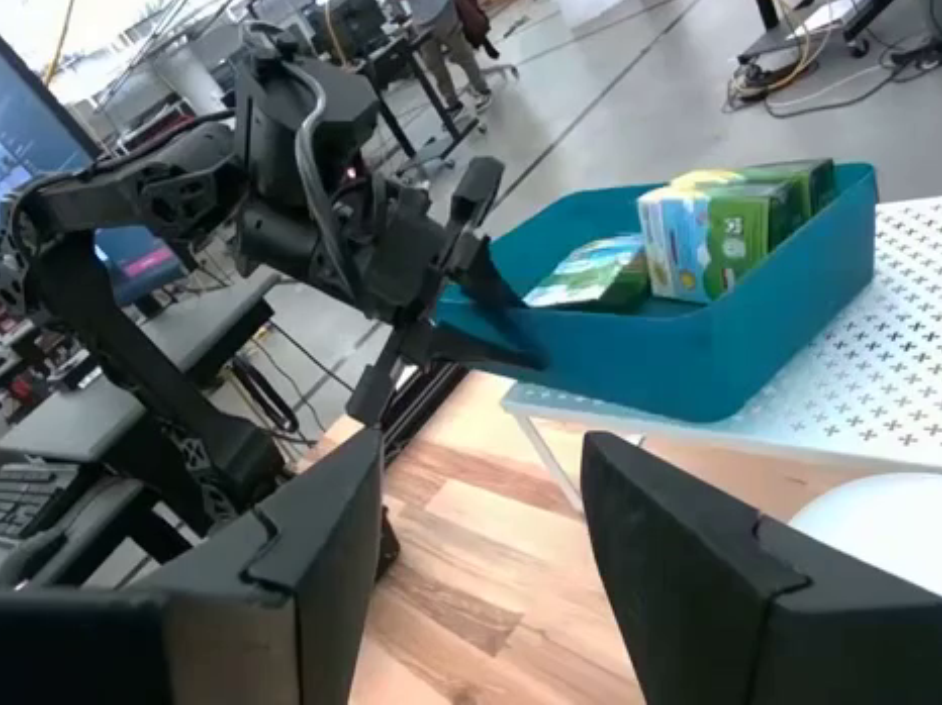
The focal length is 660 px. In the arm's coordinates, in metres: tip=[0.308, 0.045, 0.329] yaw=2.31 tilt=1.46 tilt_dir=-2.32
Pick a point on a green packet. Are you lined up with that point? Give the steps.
Green packet: at (595, 275)
Going straight down, the gripper lands: below the picture
Gap right in the picture ≈ 0.031 m
Gap up in the picture ≈ 0.371 m
Picture right, in the arm's axes = (cos(yaw), sin(yaw)) = (cos(2.31), sin(2.31)) = (-0.674, 0.739)
Picture up, in the arm's axes = (-sin(yaw), cos(yaw)) = (-0.739, -0.674)
Move = gap right × picture right + gap up × picture up = 0.031 × (-0.674, 0.739) + 0.371 × (-0.739, -0.674) = (-0.295, -0.227) m
New position = tip + move = (0.308, 0.045) + (-0.295, -0.227) = (0.013, -0.182) m
Distance to move = √((-0.295)² + (-0.227)²) = 0.372 m
Lined up (within 0.02 m)? 0.372 ≥ 0.02, so no
